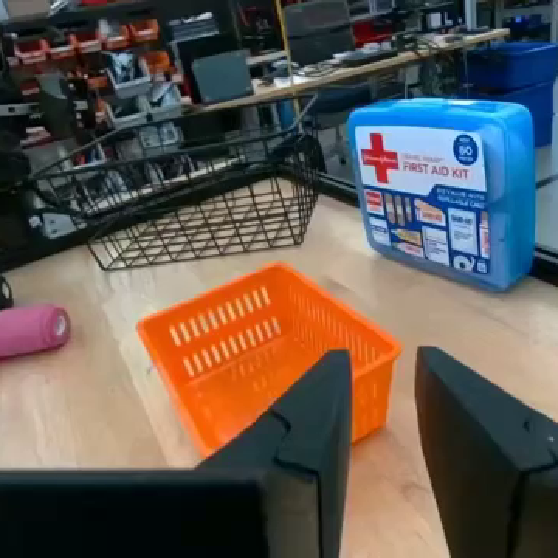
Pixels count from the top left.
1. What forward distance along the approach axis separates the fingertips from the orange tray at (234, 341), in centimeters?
About 23.0 cm.
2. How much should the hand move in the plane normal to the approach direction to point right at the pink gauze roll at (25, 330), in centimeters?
Left: 27.1 cm; down: 13.1 cm.
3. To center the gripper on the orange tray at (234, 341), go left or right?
Left.
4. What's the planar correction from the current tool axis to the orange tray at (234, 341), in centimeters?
Left: 8.1 cm; down: 11.2 cm.
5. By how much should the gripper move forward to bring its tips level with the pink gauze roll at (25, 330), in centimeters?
About 28.5 cm.
